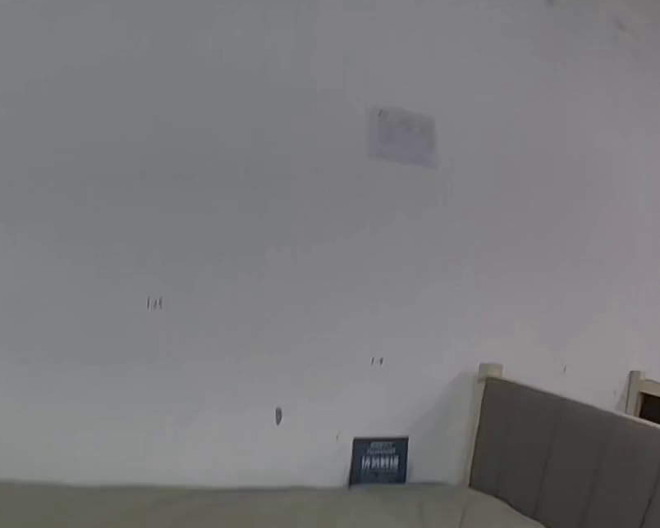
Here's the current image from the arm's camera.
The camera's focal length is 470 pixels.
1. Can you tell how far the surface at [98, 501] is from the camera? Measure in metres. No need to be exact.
~0.84 metres
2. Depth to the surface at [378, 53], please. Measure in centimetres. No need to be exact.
~135 centimetres
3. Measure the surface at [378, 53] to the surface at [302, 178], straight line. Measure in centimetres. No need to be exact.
~48 centimetres
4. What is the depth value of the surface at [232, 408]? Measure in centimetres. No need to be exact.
~113 centimetres
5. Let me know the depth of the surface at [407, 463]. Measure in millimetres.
~1270 millimetres
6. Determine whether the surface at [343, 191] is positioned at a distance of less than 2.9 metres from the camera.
yes
